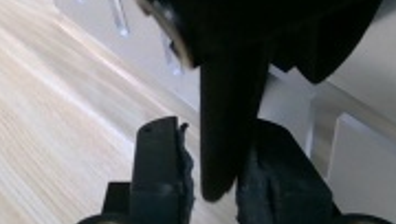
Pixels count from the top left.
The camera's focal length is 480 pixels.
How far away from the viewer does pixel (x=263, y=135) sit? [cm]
approximately 9.8 cm
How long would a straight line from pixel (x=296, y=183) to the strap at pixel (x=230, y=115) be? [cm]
approximately 1.5 cm
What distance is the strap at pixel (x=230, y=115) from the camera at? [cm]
approximately 8.0 cm
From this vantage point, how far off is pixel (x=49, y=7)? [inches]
approximately 11.6 in
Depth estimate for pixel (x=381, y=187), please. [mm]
approximately 156 mm
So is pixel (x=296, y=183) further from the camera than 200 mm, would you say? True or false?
false
